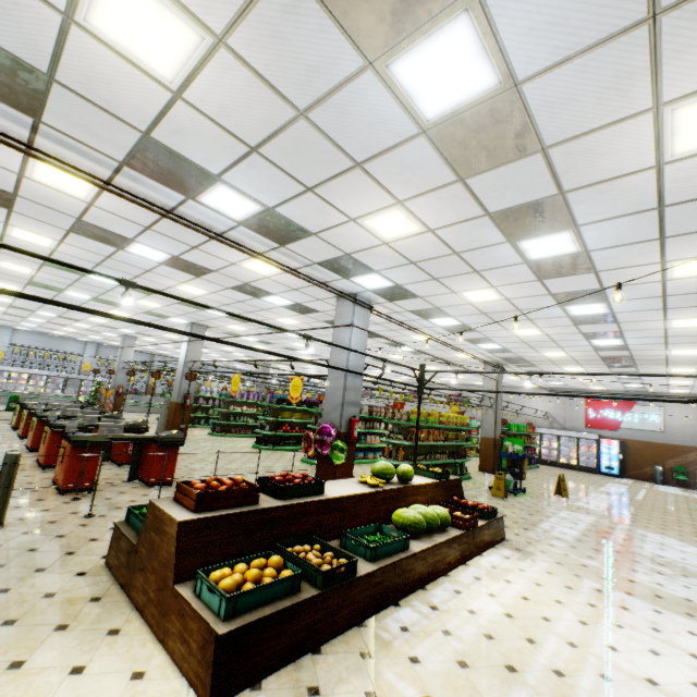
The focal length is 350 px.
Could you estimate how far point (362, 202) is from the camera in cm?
491

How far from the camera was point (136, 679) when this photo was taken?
2578mm

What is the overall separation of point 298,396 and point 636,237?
26.1 ft

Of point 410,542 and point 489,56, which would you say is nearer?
point 489,56

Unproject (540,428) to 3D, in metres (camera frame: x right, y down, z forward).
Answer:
(12.50, 5.21, 22.67)

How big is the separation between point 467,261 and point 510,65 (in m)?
3.72

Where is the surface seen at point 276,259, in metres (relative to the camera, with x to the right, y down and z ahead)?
(-1.51, -1.86, 7.29)

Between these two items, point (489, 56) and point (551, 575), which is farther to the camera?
point (551, 575)

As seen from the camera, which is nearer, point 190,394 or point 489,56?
point 489,56

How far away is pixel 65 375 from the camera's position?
2622 centimetres

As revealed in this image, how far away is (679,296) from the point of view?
6.81 m

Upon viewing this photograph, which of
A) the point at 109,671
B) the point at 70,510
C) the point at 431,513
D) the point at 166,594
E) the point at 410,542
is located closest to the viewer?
the point at 109,671

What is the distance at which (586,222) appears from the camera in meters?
4.79

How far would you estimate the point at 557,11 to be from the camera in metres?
2.42

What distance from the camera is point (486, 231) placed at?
17.4 feet

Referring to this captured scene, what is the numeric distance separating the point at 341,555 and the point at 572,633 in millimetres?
2696

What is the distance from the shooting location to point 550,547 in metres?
6.59

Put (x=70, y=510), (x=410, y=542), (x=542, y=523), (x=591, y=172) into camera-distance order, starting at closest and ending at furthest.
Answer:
(x=591, y=172) < (x=410, y=542) < (x=70, y=510) < (x=542, y=523)

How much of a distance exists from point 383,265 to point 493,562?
549 centimetres

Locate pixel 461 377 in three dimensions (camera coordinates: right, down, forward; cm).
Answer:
(752, 193, 2327)

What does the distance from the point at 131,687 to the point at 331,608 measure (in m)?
1.62

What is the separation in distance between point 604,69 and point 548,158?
99 cm

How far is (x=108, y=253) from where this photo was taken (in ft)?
26.3
